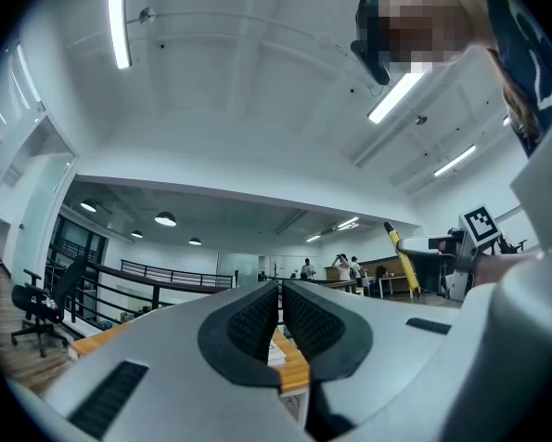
What's the depth to the knife at column 404, row 258?
about 0.7 feet
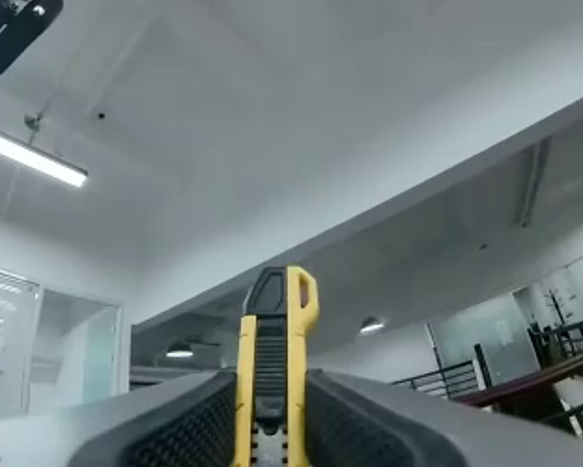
What's the depth to the surface at column 255, row 81?
about 8.4 feet
